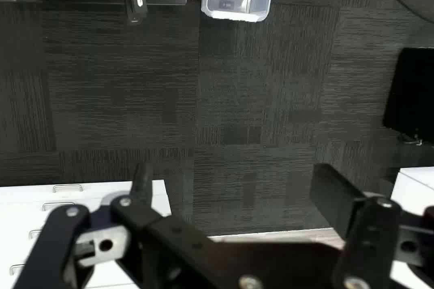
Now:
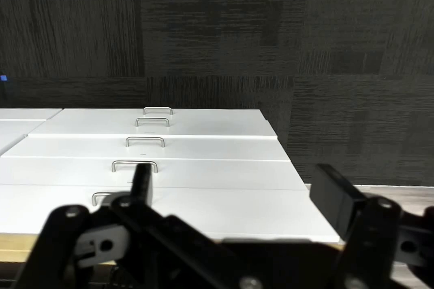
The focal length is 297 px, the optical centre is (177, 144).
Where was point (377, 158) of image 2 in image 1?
[267, 210]
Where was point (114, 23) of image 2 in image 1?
[23, 105]
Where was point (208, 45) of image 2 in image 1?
[116, 123]
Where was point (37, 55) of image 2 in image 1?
out of view
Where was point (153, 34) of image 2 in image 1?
[63, 114]
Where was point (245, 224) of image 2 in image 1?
out of view
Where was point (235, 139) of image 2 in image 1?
hidden
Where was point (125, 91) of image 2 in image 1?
[37, 165]
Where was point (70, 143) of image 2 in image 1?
out of view
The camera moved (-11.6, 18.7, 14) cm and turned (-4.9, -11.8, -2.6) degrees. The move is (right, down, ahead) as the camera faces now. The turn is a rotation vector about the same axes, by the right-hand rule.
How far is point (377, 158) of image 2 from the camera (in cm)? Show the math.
Same point in image 1: (267, 210)
Lens distortion: small
With the camera's turn undone = (267, 210) rotated by (4.9, 11.8, 2.6) degrees = (334, 194)
Parallax in x = 334 - 377 = -43 px
Pixels from centre = 334 - 177 = 157 px
Depth = (focal length * move right - pixels from centre * move ahead) / parallax = (297 * (-11.6) - 157 * 14) / (-43) = (-3445.2 - 2198) / (-43) = -5643.2 / (-43) = 131.2 cm
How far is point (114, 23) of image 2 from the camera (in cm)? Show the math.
Same point in image 1: (23, 105)
Lens distortion: small
With the camera's turn undone = (23, 105) rotated by (4.9, 11.8, 2.6) degrees = (95, 78)
Parallax in y = 78 - 23 = 55 px
Pixels from centre = 78 - 144 = -66 px
Depth = (focal length * move down - pixels from centre * move ahead) / parallax = (297 * 18.7 - (-66) * 14) / 55 = (5553.9 - (-924)) / 55 = 6477.9 / 55 = 117.8 cm
